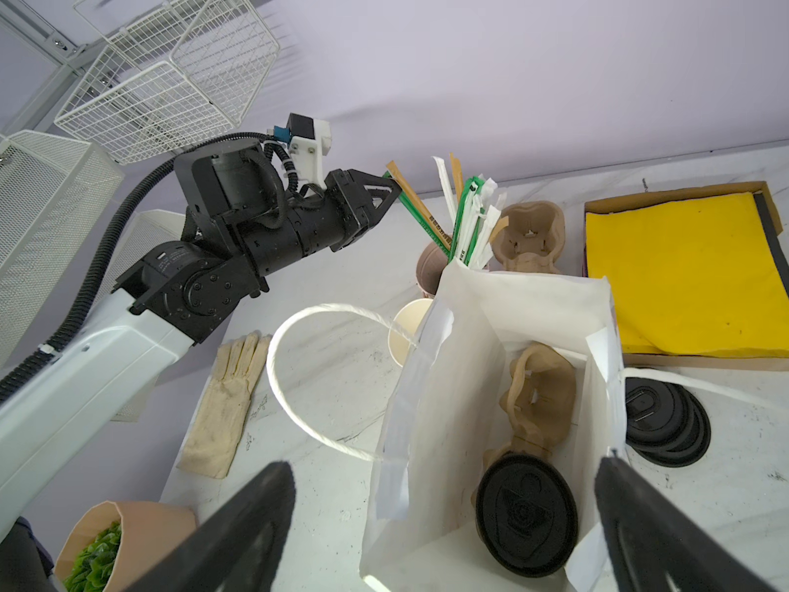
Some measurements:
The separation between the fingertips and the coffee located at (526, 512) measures 9.8 in.
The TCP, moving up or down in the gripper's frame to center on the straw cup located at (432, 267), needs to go 4.3 in down.
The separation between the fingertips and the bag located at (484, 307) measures 9.8 in.
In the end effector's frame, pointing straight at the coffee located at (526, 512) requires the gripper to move down.
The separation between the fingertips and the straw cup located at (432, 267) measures 15.8 in.
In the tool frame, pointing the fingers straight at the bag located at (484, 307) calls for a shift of 1.9 in right and 3.2 in down.
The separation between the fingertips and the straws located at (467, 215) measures 12.3 in.
